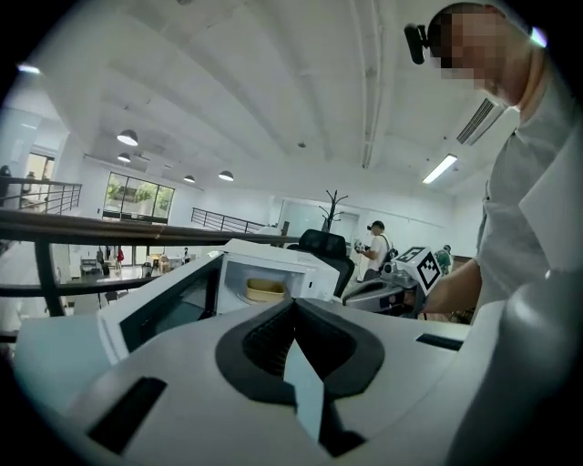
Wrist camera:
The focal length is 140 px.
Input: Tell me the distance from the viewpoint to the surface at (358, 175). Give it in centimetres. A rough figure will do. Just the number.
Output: 370
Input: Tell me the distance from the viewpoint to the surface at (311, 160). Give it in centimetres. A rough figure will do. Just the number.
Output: 419
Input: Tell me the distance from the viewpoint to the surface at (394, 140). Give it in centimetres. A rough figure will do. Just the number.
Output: 230
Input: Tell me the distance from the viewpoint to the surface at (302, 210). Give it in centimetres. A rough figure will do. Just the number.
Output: 454
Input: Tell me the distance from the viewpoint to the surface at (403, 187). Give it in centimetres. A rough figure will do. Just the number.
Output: 323
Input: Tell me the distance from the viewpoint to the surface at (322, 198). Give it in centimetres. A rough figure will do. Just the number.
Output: 404
